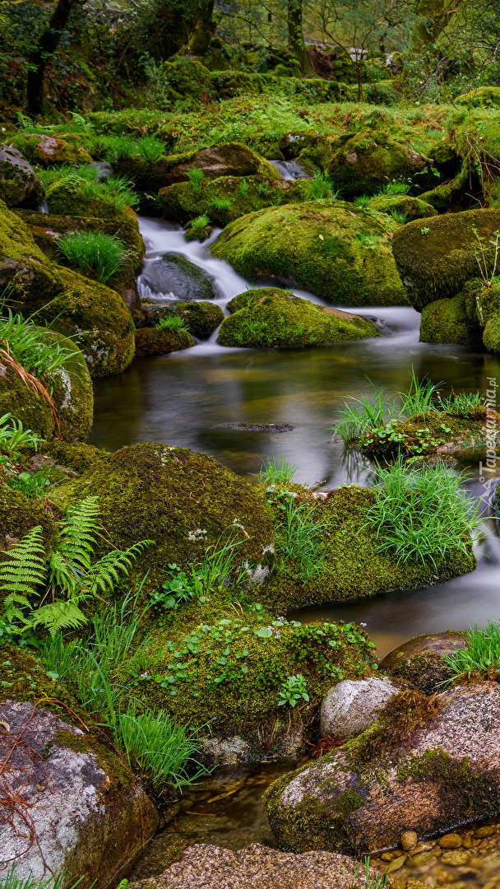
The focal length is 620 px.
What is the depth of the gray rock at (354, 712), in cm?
258.4
